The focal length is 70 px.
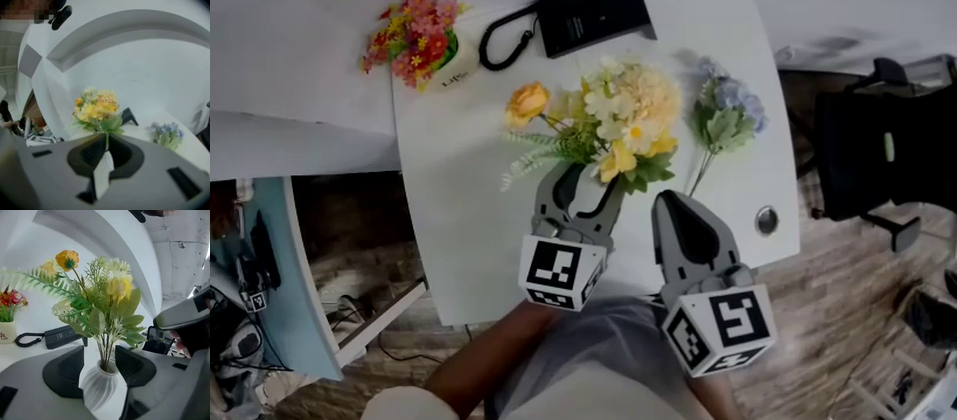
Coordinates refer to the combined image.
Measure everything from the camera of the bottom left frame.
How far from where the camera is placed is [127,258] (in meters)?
0.498

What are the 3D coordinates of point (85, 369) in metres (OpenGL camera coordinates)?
(-0.063, -0.187, -0.194)

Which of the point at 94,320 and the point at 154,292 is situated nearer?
the point at 94,320

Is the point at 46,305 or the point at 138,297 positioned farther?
the point at 46,305

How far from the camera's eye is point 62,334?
271 millimetres

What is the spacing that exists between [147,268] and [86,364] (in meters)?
1.088

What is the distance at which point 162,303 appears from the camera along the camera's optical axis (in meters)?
3.800

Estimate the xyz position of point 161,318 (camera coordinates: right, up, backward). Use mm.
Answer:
(78, -5, -81)

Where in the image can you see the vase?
(97, 391)

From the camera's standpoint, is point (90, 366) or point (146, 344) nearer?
point (90, 366)

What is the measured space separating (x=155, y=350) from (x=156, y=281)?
1439 mm

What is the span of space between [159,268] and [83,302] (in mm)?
2981

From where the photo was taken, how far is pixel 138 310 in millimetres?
1113

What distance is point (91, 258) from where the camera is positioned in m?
0.370

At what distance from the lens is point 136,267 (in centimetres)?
56.1

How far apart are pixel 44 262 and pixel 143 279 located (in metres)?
0.916

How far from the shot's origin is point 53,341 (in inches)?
8.81

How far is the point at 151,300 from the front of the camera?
1213 mm
